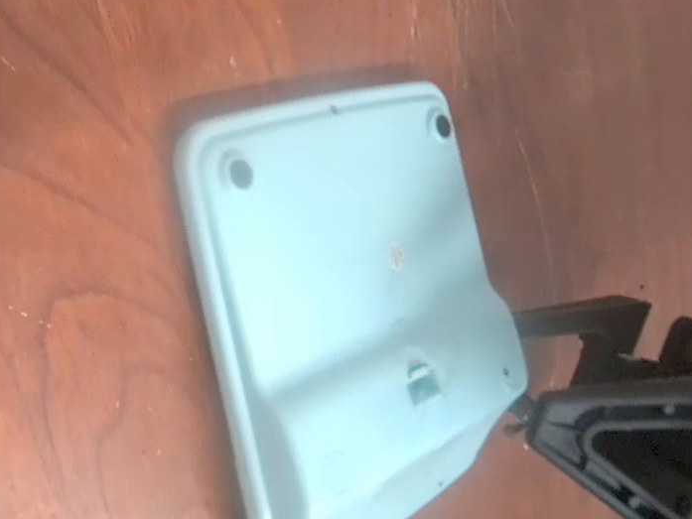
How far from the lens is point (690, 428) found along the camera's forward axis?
26.3 cm

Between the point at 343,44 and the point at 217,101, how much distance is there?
2.30 inches

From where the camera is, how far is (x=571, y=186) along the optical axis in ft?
1.186

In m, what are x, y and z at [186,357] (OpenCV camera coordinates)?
(-0.049, 0.028, 0.196)

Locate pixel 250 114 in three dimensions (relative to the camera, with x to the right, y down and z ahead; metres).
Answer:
(-0.031, -0.042, 0.207)

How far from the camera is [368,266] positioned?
0.776 feet

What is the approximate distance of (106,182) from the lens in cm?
17.5

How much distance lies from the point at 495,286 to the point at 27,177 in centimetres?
21.6

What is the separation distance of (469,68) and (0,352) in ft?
0.707

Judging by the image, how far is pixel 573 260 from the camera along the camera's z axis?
0.367 m

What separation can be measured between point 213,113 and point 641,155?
0.287 metres

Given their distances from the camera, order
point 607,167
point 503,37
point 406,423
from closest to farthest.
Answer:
point 406,423 → point 503,37 → point 607,167

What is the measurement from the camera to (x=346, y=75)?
24.2 centimetres

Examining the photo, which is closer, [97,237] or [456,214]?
[97,237]

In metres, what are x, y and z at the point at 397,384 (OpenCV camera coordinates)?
(0.015, 0.040, 0.239)

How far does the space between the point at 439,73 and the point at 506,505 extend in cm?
18.4

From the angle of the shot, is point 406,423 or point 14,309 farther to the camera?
point 406,423

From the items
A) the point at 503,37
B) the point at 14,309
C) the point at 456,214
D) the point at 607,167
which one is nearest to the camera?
the point at 14,309

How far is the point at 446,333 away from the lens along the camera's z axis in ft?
0.861

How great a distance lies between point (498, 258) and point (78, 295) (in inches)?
7.86

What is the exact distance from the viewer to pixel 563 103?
0.351 meters

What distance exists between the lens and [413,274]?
25.3cm

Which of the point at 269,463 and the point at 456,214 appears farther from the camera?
the point at 456,214
